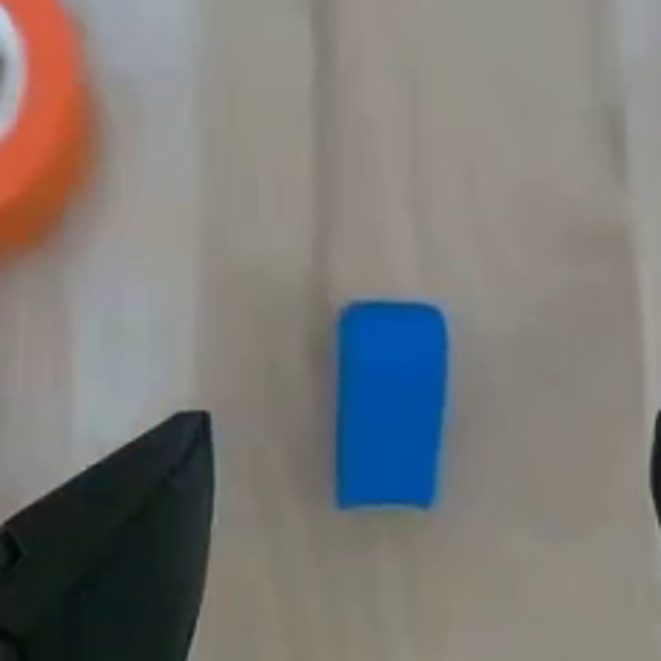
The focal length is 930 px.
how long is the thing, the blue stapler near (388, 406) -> approximately 3.8 cm
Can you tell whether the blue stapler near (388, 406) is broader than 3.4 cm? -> no
